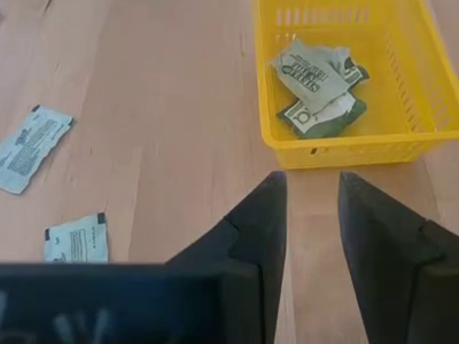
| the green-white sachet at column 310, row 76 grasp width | 1.4 inches |
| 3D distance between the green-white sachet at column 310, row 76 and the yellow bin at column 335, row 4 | 2.7 inches |
